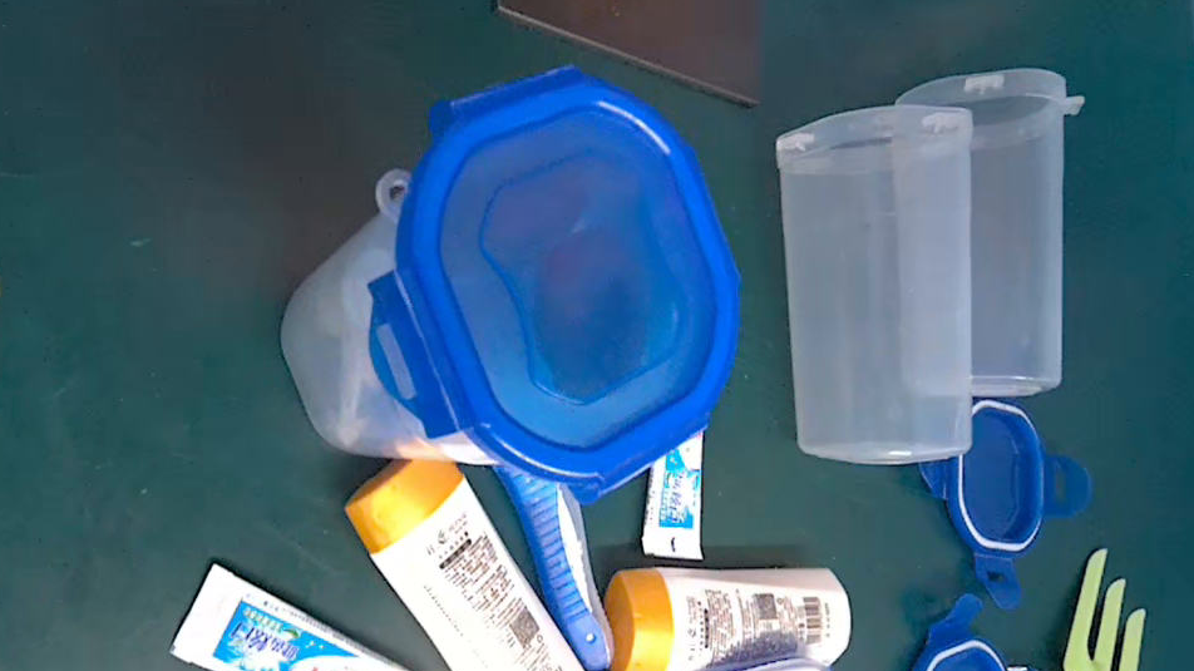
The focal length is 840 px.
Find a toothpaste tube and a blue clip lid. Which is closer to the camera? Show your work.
Toothpaste tube: at (243, 635), depth ~ 27.5 cm
Blue clip lid: at (562, 295), depth ~ 19.5 cm
Compare the depths: 19.5 < 27.5
Answer: blue clip lid
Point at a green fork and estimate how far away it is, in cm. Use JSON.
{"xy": [1105, 666], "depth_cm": 49.2}
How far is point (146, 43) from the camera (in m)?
0.283
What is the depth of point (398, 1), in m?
0.327
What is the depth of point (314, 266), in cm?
30.1
